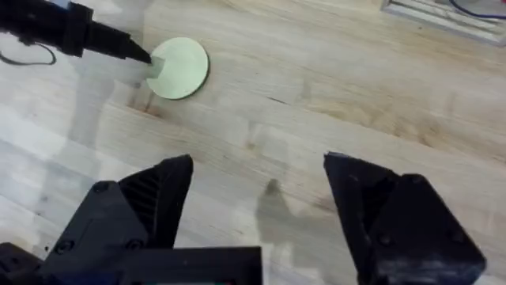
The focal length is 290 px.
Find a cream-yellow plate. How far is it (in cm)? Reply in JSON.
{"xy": [179, 67], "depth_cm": 50.3}
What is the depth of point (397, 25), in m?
0.454
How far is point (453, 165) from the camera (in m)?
0.397
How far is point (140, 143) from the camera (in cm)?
49.1
